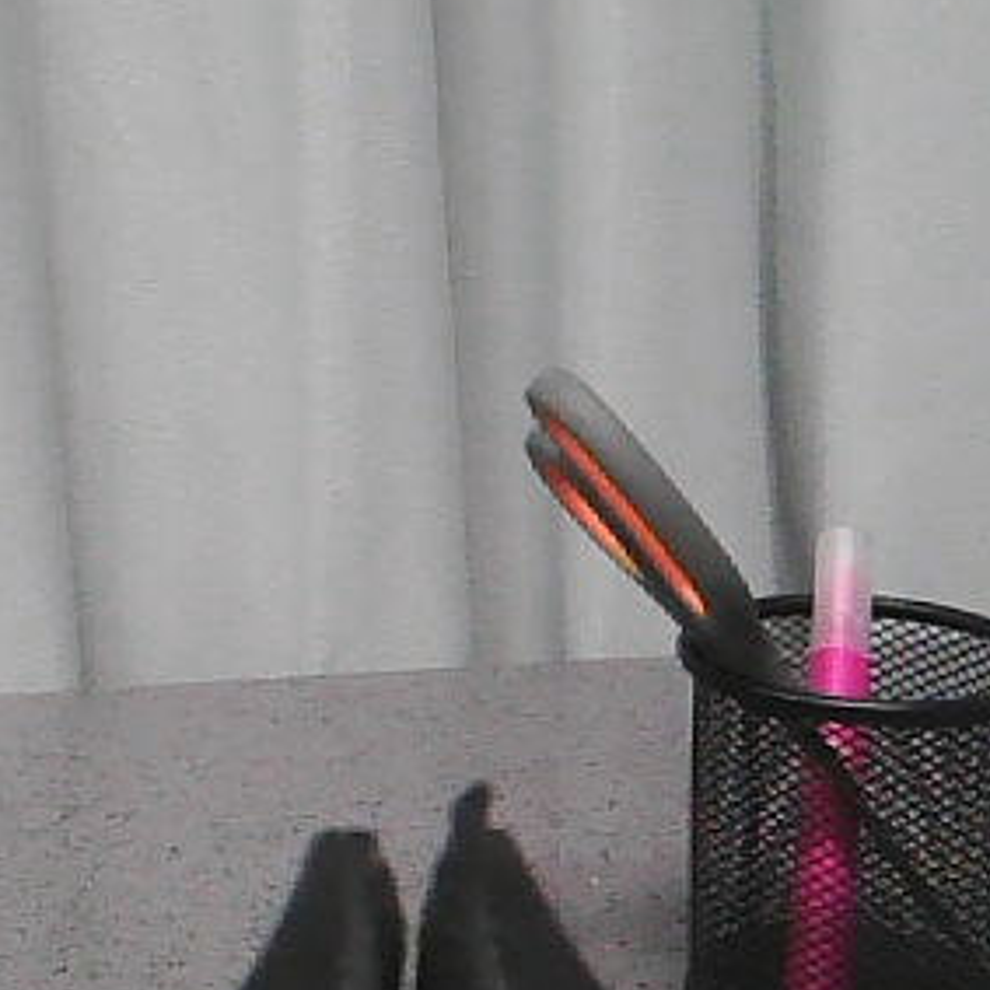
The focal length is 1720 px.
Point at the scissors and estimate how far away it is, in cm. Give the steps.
Pixel: (585, 453)
Edges: (527, 392), (782, 675)
Span in pixels = sqrt((782 - 527)^2 + (675 - 392)^2) = 381 px
Real span ≈ 8.9 cm
Depth = focal length * real span / span in pixels = 1720 * 8.9 / 381 = 40.2 cm
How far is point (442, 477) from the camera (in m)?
0.69
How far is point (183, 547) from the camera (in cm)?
70.6
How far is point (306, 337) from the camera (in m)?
0.66
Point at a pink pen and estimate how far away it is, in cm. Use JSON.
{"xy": [823, 967], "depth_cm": 40.9}
